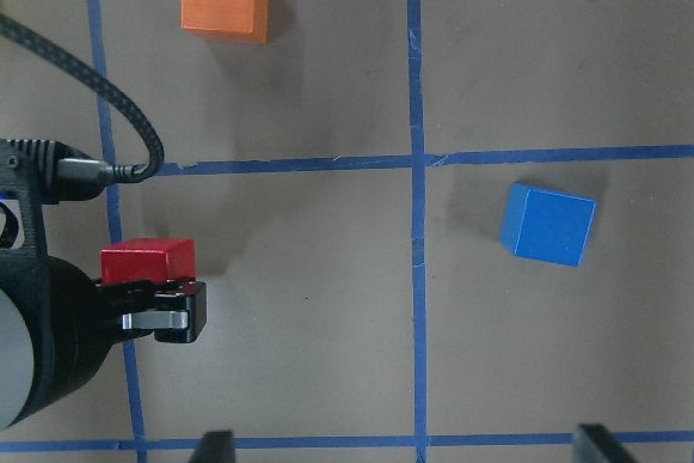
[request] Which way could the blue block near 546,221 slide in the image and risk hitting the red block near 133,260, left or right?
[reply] left
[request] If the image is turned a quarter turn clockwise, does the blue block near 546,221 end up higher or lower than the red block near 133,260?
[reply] lower
